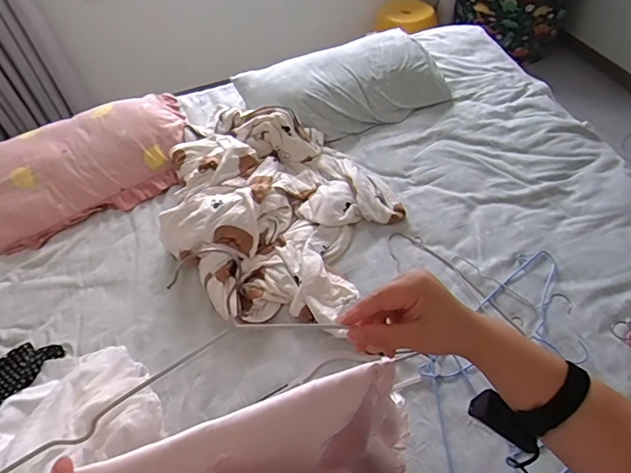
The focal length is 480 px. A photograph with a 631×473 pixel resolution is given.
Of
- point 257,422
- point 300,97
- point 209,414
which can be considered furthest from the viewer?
point 300,97

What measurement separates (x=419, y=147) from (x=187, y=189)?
2.306ft

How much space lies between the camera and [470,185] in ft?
4.47

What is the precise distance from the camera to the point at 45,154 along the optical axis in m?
1.45

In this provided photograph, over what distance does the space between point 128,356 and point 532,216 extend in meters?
1.05

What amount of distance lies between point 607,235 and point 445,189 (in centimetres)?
43.2

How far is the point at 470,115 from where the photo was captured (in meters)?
1.56

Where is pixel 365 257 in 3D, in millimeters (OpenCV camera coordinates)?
(129, 53, 1217)

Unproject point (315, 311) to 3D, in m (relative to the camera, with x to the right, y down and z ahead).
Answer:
(0.001, 0.169, 1.079)

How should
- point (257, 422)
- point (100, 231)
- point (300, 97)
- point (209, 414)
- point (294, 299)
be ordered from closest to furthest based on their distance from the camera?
point (257, 422)
point (209, 414)
point (294, 299)
point (100, 231)
point (300, 97)

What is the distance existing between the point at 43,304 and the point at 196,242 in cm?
43.0

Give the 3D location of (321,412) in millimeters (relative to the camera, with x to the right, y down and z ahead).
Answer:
(6, 164, 444)

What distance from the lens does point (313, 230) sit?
1.25 metres

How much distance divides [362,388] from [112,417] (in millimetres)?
663

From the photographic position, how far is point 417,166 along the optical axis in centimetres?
143.3

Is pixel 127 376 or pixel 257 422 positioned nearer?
pixel 257 422

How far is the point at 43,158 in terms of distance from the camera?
4.720 ft

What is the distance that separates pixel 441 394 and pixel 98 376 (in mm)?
696

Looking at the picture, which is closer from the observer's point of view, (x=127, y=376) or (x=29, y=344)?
(x=127, y=376)

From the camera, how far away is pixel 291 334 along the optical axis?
3.611ft

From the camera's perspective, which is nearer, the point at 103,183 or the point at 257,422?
the point at 257,422

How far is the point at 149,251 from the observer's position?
1308mm

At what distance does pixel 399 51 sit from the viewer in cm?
171.8
